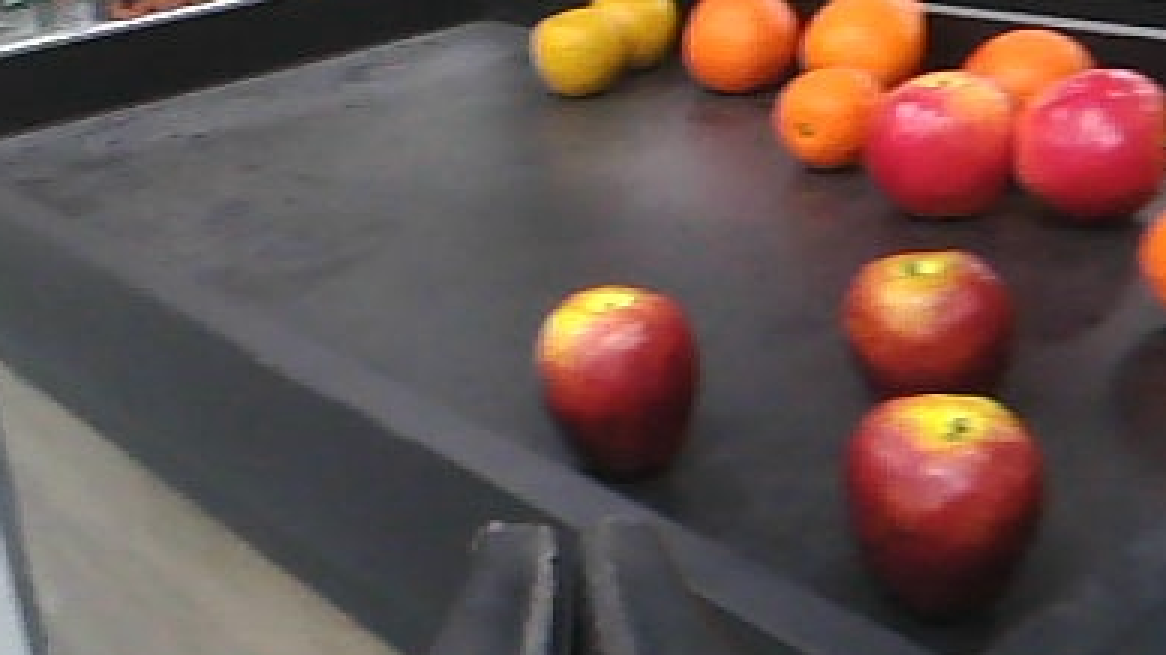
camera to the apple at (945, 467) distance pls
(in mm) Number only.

545

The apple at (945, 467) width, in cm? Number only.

6.8

